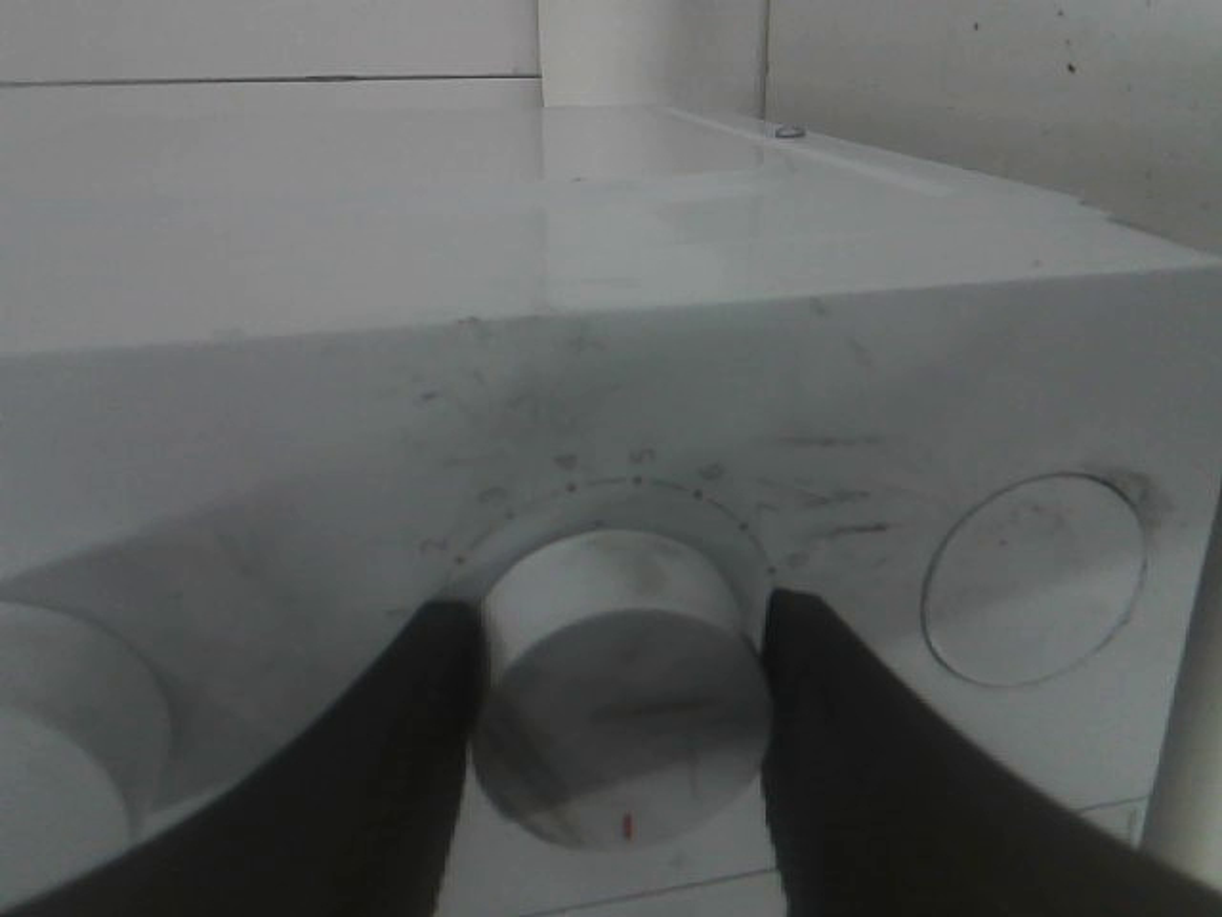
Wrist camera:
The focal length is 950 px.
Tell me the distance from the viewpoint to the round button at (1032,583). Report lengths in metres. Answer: Around 0.139 metres
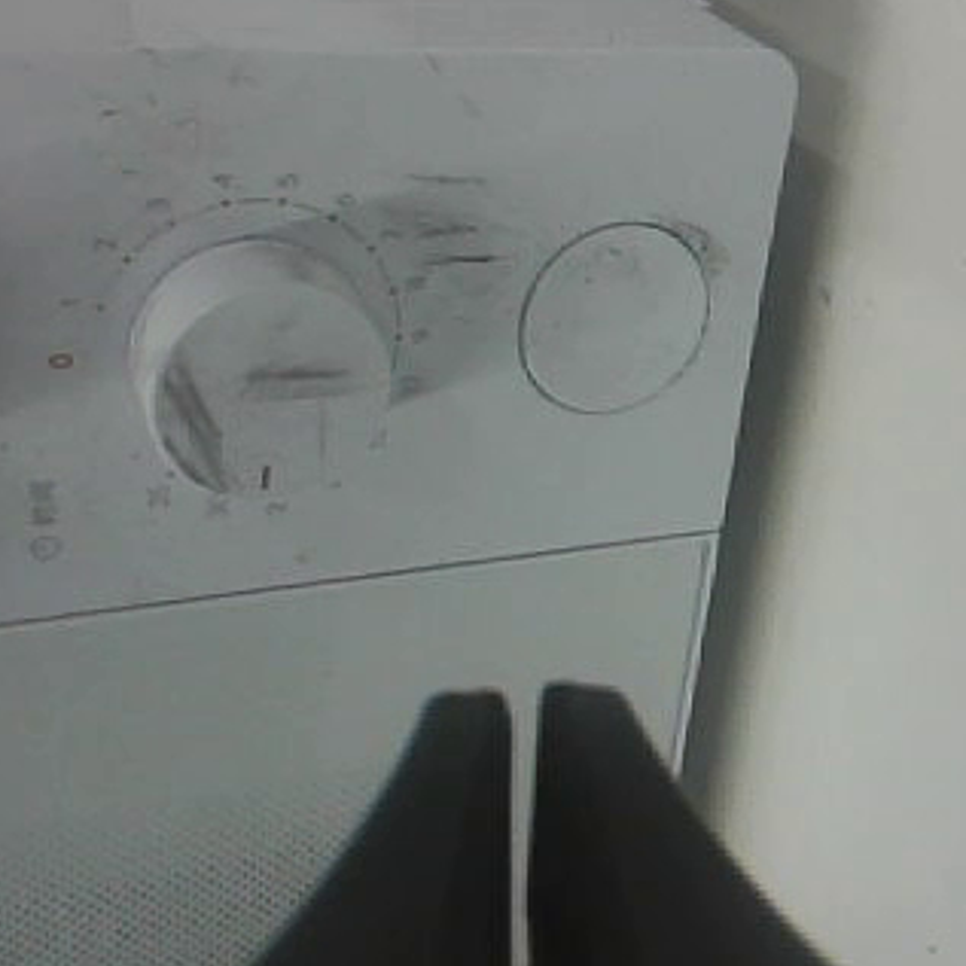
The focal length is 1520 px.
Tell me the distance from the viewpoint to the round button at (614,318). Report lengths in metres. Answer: Around 0.260 metres
